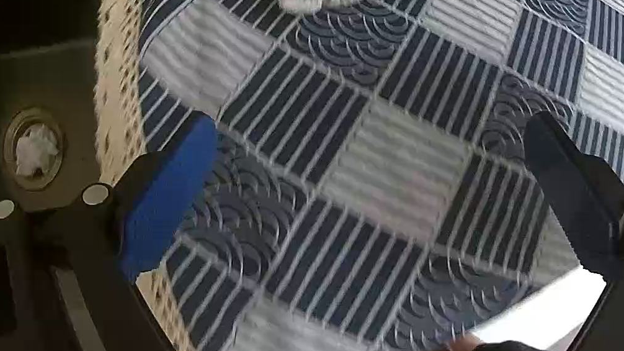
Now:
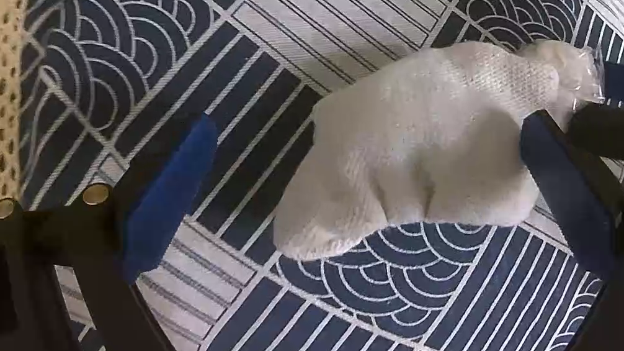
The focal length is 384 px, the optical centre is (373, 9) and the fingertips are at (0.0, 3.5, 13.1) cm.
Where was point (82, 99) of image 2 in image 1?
out of view
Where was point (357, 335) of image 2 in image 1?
[330, 85]
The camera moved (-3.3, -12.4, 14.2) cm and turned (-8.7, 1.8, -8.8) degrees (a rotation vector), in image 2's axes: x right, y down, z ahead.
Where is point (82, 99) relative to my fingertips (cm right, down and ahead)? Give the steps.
Match in image 1: out of view, so can't triangulate
Depth by eye ~ 11.3 cm
Right of the camera ~ -11.2 cm
Down from the camera ~ 3.5 cm
From the fingertips = (right, down, depth) - fingertips = (-11.2, 3.5, 11.3) - (0.0, 3.5, 13.1) = (-11.2, 0.0, -1.8) cm
Between the fingers? no
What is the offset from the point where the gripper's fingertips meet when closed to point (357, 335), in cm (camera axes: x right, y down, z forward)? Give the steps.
Match in image 1: (330, 85)
Lens distortion: too large to triangulate
Depth by eye ~ 11.1 cm
Right of the camera ~ -0.6 cm
Down from the camera ~ 12.9 cm
From the fingertips = (right, down, depth) - fingertips = (-0.6, 12.9, 11.1) - (0.0, 3.5, 13.1) = (-0.6, 9.4, -2.0) cm
Between the fingers? no
